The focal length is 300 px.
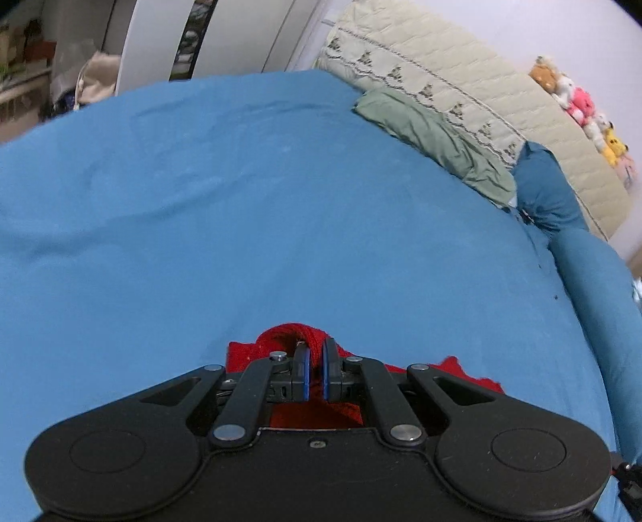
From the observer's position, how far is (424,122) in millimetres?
828

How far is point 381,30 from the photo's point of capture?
939 mm

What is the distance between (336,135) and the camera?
1.937ft

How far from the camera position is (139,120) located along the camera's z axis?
32.0 cm

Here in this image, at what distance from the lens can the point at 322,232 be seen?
33.5cm

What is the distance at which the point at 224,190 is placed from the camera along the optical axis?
0.31m

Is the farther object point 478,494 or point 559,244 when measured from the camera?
point 559,244

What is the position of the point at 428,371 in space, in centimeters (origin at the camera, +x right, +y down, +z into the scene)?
(3.9, 3.2, 9.6)

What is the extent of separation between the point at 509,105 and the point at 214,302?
140.2 cm

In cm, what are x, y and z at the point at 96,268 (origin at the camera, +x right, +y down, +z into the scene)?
(-17.0, -0.9, 18.4)

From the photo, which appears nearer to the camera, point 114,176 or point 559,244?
point 114,176

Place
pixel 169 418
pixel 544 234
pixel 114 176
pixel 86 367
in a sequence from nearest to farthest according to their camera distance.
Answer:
pixel 169 418 < pixel 86 367 < pixel 114 176 < pixel 544 234

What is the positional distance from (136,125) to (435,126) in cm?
87.0

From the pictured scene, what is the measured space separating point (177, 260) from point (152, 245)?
27 mm

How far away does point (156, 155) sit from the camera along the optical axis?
297mm

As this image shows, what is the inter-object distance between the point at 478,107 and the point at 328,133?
899mm

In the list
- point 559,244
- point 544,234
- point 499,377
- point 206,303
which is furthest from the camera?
point 544,234

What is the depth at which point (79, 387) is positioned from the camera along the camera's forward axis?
13.0cm

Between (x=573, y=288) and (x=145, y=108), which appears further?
(x=573, y=288)

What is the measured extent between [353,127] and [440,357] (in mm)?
629

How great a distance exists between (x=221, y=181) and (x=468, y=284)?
37.3 cm

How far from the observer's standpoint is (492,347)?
337 millimetres

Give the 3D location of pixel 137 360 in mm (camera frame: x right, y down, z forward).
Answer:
(-116, 52, 162)
